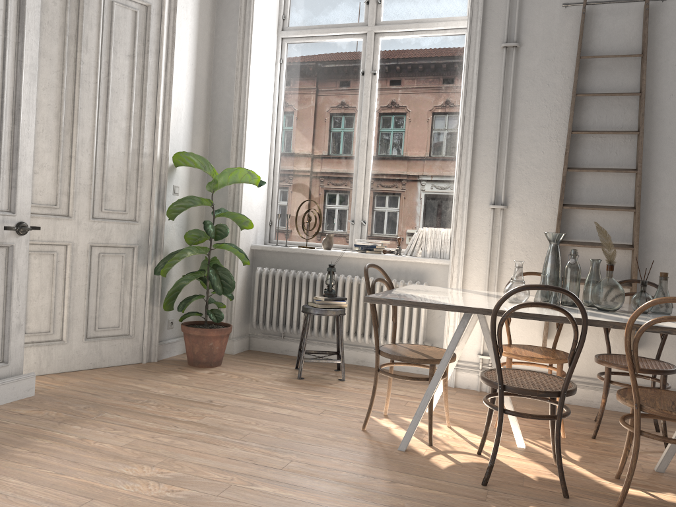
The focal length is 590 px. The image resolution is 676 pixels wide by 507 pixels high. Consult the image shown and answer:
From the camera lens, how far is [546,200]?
4159mm

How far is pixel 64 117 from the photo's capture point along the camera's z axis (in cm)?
393

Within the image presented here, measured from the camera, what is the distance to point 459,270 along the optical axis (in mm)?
4348

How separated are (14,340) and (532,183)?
3504mm

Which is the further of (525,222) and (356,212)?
(356,212)

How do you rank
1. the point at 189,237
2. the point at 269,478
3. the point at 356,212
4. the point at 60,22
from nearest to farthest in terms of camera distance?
the point at 269,478, the point at 60,22, the point at 189,237, the point at 356,212

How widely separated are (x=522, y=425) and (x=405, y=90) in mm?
2900

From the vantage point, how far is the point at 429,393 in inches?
115

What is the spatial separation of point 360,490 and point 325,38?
4034 millimetres

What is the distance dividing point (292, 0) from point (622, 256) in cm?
359

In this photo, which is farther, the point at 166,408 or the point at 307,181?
the point at 307,181

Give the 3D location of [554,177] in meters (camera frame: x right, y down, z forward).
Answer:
(1.53, -0.57, 4.14)

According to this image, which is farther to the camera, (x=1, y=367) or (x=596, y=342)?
(x=596, y=342)

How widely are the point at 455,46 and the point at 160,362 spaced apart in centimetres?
349

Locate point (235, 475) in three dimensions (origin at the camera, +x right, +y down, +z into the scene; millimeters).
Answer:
(-444, 939, 2533)

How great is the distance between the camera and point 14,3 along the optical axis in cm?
323

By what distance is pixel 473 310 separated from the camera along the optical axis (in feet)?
8.81

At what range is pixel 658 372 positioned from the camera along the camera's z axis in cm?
322

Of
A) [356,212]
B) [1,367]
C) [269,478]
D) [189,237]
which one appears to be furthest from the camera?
[356,212]

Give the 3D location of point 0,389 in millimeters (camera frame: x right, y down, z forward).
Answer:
(-1873, 726, 3254)

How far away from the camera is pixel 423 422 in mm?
3469

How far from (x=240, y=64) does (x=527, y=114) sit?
2.38m

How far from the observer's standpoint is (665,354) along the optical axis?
154 inches
